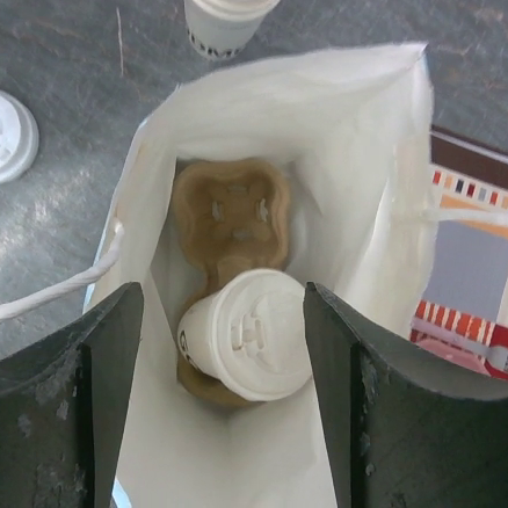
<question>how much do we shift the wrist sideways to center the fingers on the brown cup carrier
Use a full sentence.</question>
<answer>To be in line with the brown cup carrier, the fingertips should slide 0.4 cm to the right.</answer>
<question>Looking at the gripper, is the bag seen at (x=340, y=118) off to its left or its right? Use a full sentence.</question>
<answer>The bag seen at (x=340, y=118) is positioned to the gripper's right.</answer>
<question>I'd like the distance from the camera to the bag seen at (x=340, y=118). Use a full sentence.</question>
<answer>The range from the camera to the bag seen at (x=340, y=118) is 27.0 cm.</answer>
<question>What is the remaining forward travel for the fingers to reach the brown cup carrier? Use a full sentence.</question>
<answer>The fingertips would come level with the brown cup carrier after a forward move of 21.8 cm.</answer>
